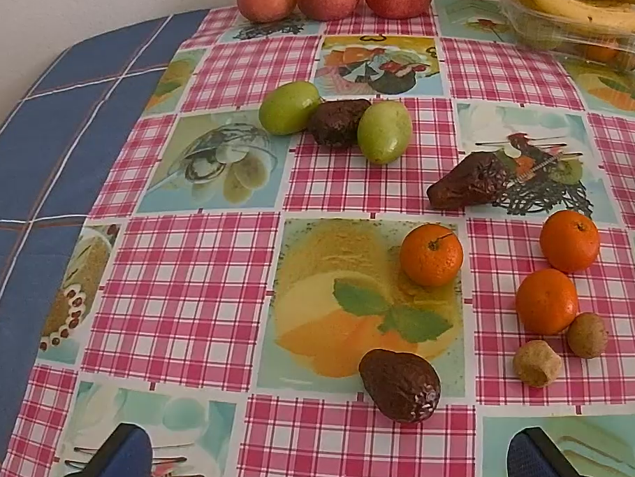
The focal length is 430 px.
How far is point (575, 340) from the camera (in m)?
0.204
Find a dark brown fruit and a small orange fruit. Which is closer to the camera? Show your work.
Dark brown fruit: at (402, 382), depth ≈ 19.7 cm
Small orange fruit: at (432, 249), depth ≈ 22.9 cm
Compare the depths: 19.7 < 22.9
Answer: dark brown fruit
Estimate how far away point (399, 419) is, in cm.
19.8
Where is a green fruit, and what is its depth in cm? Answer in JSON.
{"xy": [285, 110], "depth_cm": 29.9}
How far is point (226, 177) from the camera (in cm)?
31.2
